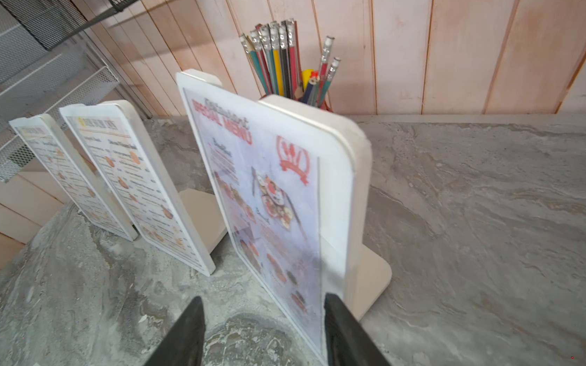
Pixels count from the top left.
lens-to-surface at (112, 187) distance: 30.8 cm
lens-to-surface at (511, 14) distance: 27.0 cm
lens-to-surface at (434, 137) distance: 33.0 cm
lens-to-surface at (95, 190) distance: 32.2 cm
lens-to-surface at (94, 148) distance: 25.5 cm
